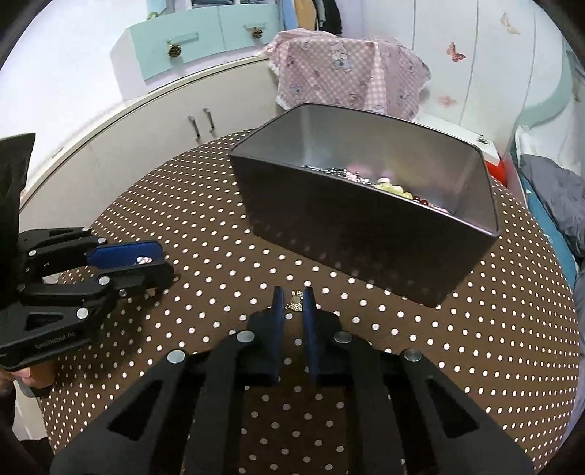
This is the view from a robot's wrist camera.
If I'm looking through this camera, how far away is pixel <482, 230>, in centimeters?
6.4 centimeters.
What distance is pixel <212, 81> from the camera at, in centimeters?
62.9 centimeters.
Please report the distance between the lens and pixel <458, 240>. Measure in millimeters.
74 millimeters.
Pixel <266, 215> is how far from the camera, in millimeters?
136 millimeters.
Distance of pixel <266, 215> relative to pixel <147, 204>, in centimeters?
15.8 centimeters.
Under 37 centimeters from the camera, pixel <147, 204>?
Yes.
